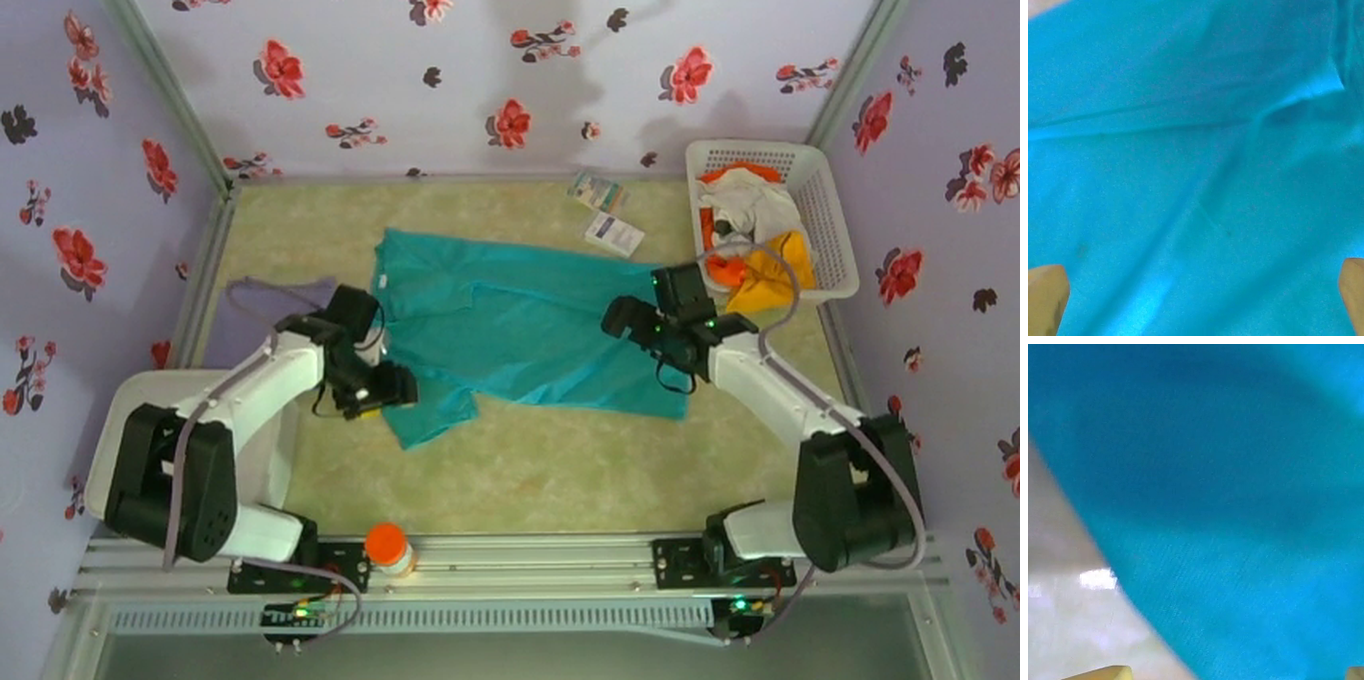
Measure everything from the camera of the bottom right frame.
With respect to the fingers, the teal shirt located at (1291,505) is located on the right.
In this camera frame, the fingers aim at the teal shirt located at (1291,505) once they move up.
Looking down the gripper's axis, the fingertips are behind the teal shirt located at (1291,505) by 5.0 centimetres.
